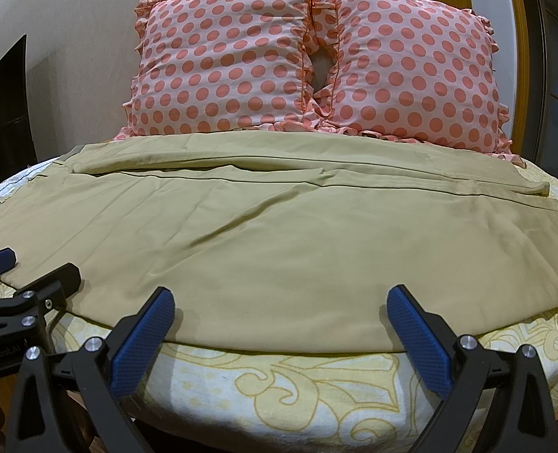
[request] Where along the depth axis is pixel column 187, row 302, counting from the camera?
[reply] Around 4.5 inches.
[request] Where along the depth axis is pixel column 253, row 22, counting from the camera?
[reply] Around 16.0 inches.
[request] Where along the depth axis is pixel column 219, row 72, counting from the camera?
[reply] Around 17.3 inches.
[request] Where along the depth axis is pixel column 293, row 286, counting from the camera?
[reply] Around 4.9 inches.
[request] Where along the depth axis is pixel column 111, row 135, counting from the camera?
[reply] Around 26.0 inches.
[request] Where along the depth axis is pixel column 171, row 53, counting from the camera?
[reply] Around 17.2 inches.
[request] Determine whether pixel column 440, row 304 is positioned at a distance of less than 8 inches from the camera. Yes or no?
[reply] Yes.
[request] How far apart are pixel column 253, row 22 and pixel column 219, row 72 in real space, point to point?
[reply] Around 5.5 inches.
